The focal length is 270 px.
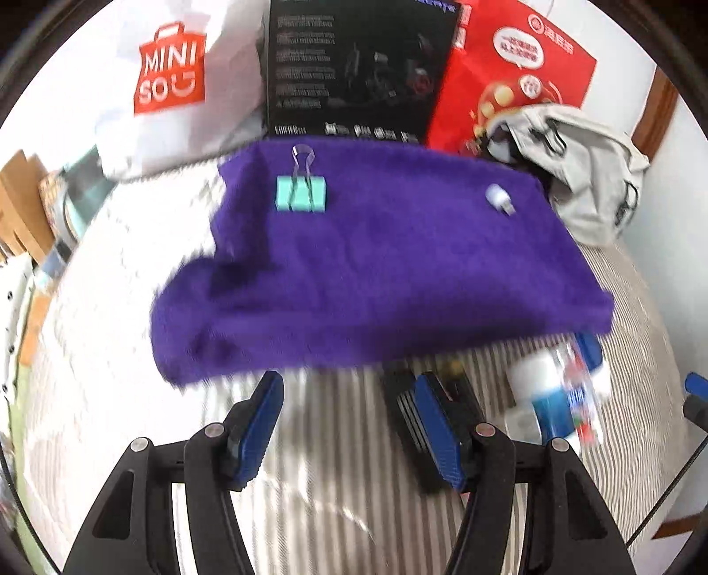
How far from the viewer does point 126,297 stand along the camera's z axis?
16.7 cm

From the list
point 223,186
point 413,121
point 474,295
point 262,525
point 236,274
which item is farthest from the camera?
point 413,121

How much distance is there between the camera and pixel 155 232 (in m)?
0.205

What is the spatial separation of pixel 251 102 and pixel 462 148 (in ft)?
0.906

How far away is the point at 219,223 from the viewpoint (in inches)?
6.41

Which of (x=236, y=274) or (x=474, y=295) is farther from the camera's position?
(x=474, y=295)

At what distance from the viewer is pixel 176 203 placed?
0.746ft

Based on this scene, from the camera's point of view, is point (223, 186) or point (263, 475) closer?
point (263, 475)

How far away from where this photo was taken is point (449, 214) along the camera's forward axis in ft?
0.796

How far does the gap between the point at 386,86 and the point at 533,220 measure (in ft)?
0.777

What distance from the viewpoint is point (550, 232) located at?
0.235 metres

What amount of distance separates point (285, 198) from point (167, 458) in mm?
208

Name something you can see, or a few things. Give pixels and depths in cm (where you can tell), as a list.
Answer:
- black flat case [405,412]: 14.0 cm
- red bag [509,71]
- white shopping bag [151,80]
- purple towel [381,274]: 19.4 cm
- small white USB light [499,198]: 24.8 cm
- black headset box [359,67]

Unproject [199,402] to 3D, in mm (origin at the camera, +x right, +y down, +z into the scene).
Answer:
(-91, 58, 138)

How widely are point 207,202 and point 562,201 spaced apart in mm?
433

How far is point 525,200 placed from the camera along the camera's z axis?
0.862 feet

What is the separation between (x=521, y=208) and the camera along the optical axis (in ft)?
0.875

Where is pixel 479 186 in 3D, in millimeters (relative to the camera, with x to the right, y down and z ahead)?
(151, -141, 270)
